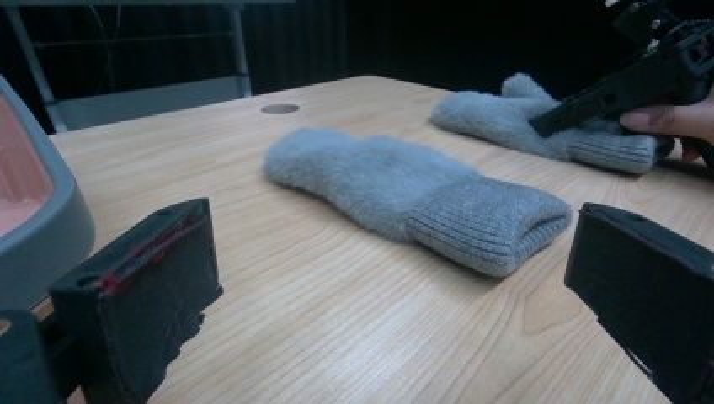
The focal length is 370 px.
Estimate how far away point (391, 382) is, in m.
0.144
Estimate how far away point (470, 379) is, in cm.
14.5
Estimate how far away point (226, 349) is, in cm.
15.6
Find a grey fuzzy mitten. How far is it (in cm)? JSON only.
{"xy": [415, 196], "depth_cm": 22.9}
